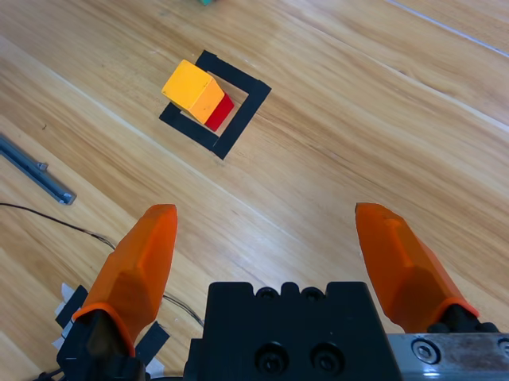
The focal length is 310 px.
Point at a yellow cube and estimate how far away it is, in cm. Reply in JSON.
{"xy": [189, 89], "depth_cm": 30.1}
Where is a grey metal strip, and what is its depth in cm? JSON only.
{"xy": [36, 171], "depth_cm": 39.8}
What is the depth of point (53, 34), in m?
0.431
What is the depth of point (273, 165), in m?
0.357
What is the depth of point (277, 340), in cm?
7.2
